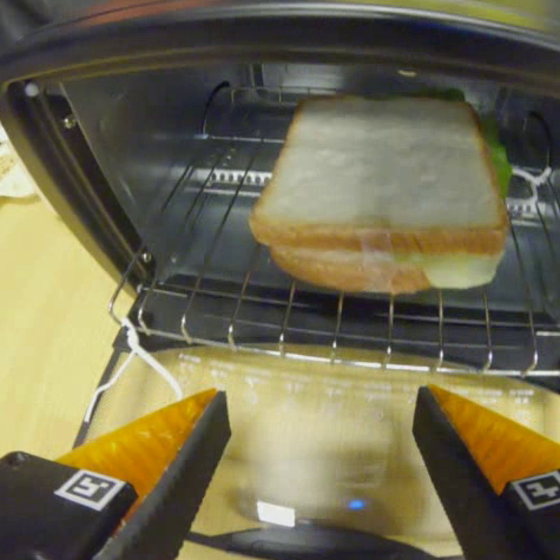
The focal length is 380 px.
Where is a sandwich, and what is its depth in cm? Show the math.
Pixel: (382, 190)
Edge pixels: (261, 192), (504, 198)
Size in pixels = √((504 - 261)² + (198 - 192)²) = 243 px
Physical size ≈ 9.7 cm
Depth = focal length · physical size / size in pixels = 380 · 9.7 / 243 = 15.2 cm
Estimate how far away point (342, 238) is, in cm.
13.5
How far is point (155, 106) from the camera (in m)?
0.17
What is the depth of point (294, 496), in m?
0.15
